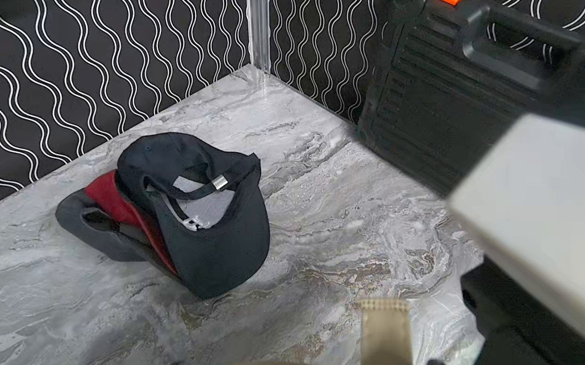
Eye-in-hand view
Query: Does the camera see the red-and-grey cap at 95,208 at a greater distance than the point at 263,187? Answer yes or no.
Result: No
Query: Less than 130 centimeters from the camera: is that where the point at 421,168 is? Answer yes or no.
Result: Yes
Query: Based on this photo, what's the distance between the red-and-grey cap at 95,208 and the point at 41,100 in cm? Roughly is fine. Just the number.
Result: 23
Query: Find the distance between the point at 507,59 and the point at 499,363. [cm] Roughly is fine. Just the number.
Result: 45
